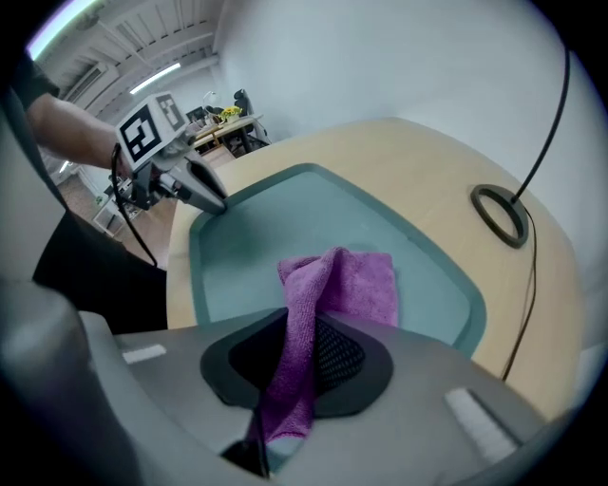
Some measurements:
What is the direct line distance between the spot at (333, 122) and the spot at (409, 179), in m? About 0.973 m.
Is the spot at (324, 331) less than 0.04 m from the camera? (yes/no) No.
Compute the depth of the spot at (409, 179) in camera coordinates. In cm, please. About 20.7 cm.
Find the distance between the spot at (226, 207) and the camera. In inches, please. About 8.8 in.
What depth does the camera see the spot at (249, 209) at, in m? About 0.220 m.
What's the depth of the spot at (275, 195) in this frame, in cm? About 23.2 cm.
